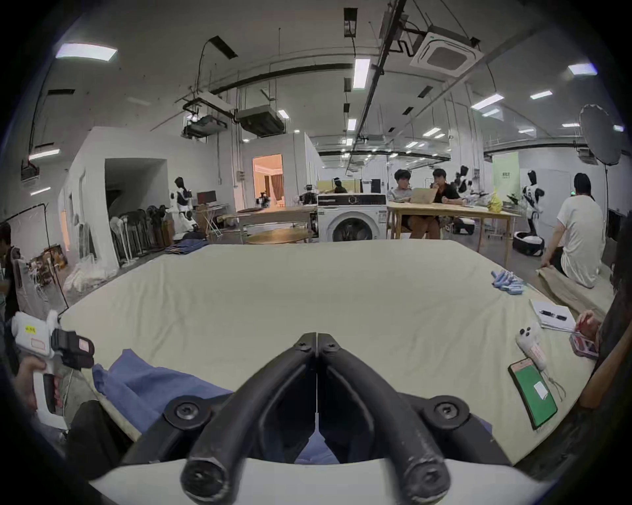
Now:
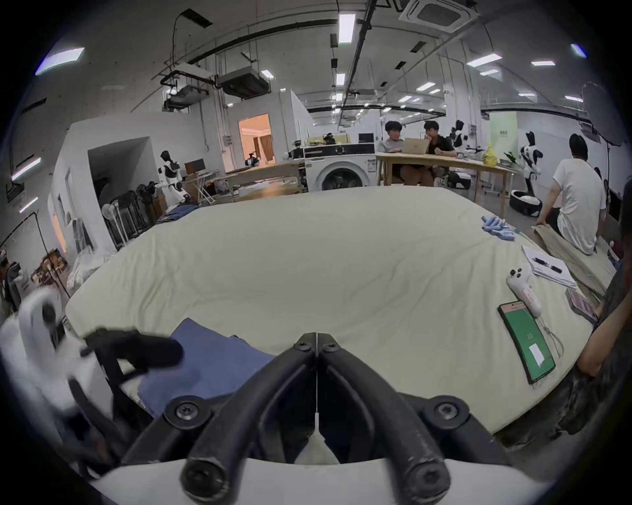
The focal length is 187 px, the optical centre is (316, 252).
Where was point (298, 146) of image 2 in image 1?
[309, 190]
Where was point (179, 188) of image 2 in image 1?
[188, 217]
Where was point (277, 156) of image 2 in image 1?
[287, 197]
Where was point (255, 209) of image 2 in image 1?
[269, 257]
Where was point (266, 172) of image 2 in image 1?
[277, 215]
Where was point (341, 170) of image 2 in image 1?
[352, 219]
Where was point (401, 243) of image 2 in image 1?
[419, 308]
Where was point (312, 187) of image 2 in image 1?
[323, 235]
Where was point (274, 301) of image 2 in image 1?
hidden
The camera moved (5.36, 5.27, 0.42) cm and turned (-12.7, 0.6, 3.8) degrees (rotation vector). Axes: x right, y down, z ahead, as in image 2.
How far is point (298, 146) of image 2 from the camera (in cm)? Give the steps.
Match in image 1: (309, 190)
Lens distortion: too large to triangulate
Depth: about 261.9 cm
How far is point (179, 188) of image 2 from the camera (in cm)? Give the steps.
Match in image 1: (188, 217)
Lens distortion: too large to triangulate
Depth: about 306.7 cm
